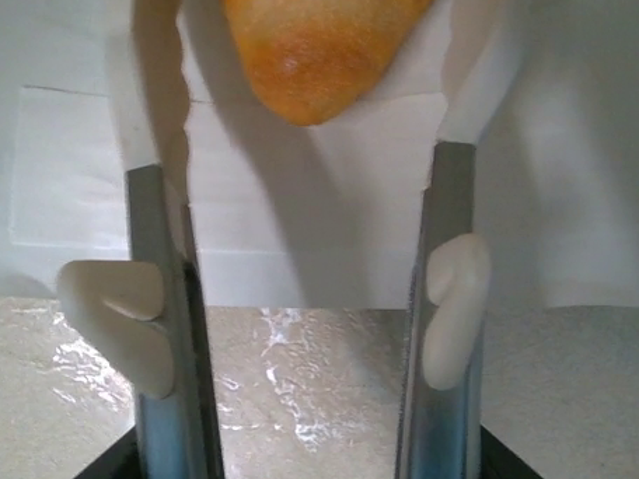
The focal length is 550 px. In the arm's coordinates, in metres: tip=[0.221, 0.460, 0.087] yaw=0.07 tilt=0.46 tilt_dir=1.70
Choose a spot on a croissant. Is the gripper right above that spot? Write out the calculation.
Croissant: at (323, 2)
Where the gripper would land: (313, 357)
Offset right in the picture ≈ 0.004 m
Offset up in the picture ≈ 0.093 m
Picture right, in the arm's axes = (cos(yaw), sin(yaw)) = (cos(0.07), sin(0.07)) = (0.998, 0.070)
Picture up, in the arm's axes = (-sin(yaw), cos(yaw)) = (-0.070, 0.998)
Move = offset right × picture right + offset up × picture up = 0.004 × (0.998, 0.070) + 0.093 × (-0.070, 0.998) = (-0.003, 0.093) m
Goal = tip + move = (0.221, 0.460) + (-0.003, 0.093) = (0.218, 0.553) m
Distance to move = √((-0.003)² + 0.093²) = 0.093 m
Lined up (within 0.02 m)? 0.093 ≥ 0.02, so no
